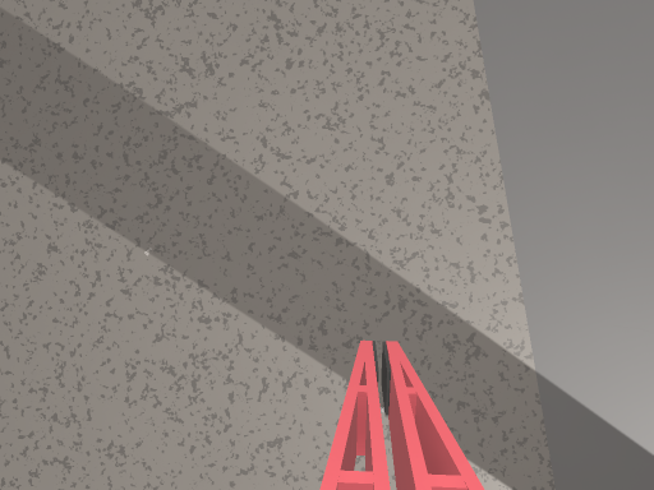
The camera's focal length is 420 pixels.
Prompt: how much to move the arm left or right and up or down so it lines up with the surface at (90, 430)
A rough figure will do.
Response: 15 centimeters left / 9 centimeters down

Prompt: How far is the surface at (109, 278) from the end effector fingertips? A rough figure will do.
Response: 17 centimeters

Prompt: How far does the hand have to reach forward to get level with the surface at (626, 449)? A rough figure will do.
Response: 7 centimeters

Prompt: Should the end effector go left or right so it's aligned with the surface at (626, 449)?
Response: right

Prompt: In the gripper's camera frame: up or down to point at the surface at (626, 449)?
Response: down

